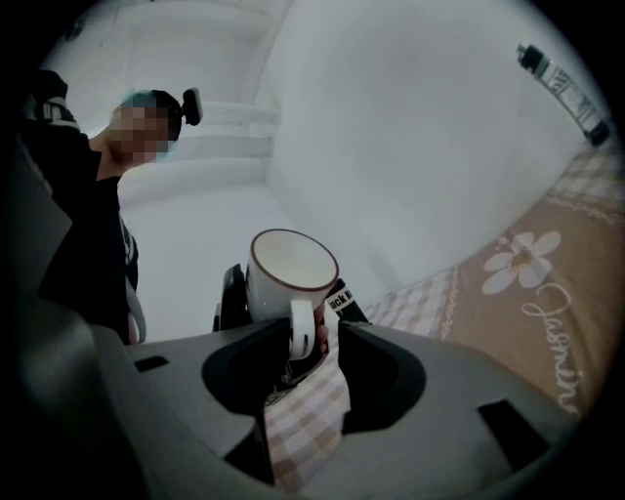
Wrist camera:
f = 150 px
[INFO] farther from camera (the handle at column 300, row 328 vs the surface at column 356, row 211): The surface at column 356, row 211.
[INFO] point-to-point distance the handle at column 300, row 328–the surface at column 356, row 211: 55 cm.
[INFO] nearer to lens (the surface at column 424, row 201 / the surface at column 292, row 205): The surface at column 424, row 201.
